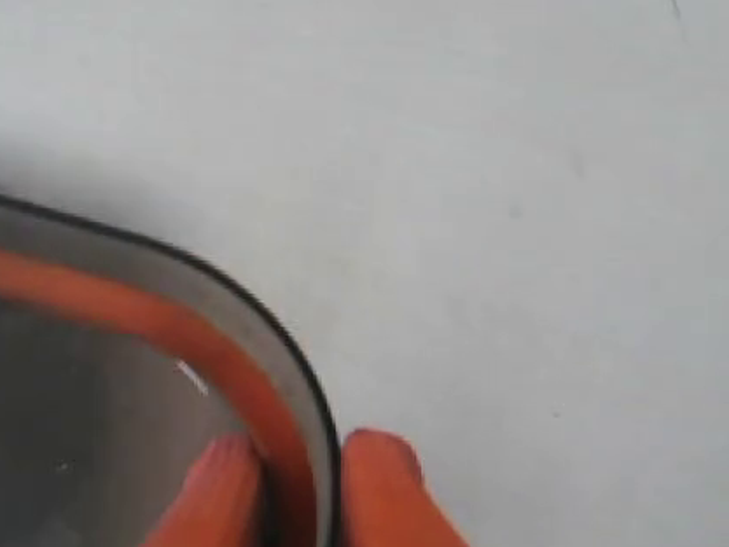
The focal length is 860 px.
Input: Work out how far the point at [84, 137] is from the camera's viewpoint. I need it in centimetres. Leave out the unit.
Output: 31.8
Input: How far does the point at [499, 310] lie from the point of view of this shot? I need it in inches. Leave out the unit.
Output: 11.5
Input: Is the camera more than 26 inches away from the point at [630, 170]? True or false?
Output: false
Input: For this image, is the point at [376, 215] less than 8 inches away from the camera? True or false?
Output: false
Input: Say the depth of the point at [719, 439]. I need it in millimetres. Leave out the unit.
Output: 279
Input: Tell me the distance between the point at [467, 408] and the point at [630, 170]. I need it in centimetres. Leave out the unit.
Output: 9.6
